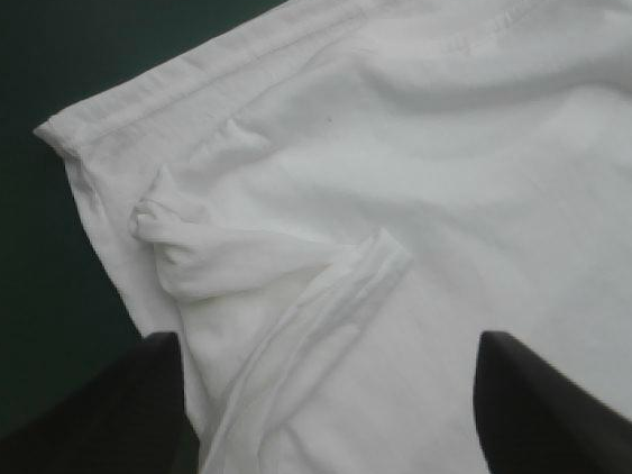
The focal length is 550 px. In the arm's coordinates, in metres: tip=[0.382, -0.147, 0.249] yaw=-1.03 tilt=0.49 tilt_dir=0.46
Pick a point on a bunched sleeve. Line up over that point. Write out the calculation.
Bunched sleeve: at (255, 264)
Where the gripper would land: (321, 328)
Offset right in the picture: about -0.031 m
Offset up in the picture: about 0.032 m
Picture right, in the arm's axes = (cos(yaw), sin(yaw)) = (cos(-1.03), sin(-1.03)) = (0.515, -0.857)
Picture up, in the arm's axes = (-sin(yaw), cos(yaw)) = (0.857, 0.515)
Move = offset right * picture right + offset up * picture up = -0.031 * (0.515, -0.857) + 0.032 * (0.857, 0.515) = (0.011, 0.043) m
Target = tip + move = (0.382, -0.147) + (0.011, 0.043) = (0.393, -0.104) m
Distance to move = sqrt(0.011^2 + 0.043^2) = 0.044 m
Lined up before moving (within 0.02 m)? 0.044 >= 0.02, so no
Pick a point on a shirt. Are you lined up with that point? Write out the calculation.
Shirt: at (479, 184)
Where the gripper would land: (321, 328)
Offset right in the picture: about 0.087 m
Offset up in the picture: about 0.073 m
Picture right, in the arm's axes = (cos(yaw), sin(yaw)) = (cos(-1.03), sin(-1.03)) = (0.515, -0.857)
Picture up, in the arm's axes = (-sin(yaw), cos(yaw)) = (0.857, 0.515)
Move = offset right * picture right + offset up * picture up = 0.087 * (0.515, -0.857) + 0.073 * (0.857, 0.515) = (0.107, -0.037) m
Target = tip + move = (0.382, -0.147) + (0.107, -0.037) = (0.489, -0.184) m
Distance to move = sqrt(0.107^2 + (-0.037)^2) = 0.113 m
Lined up (within 0.02 m)? 0.113 >= 0.02, so no
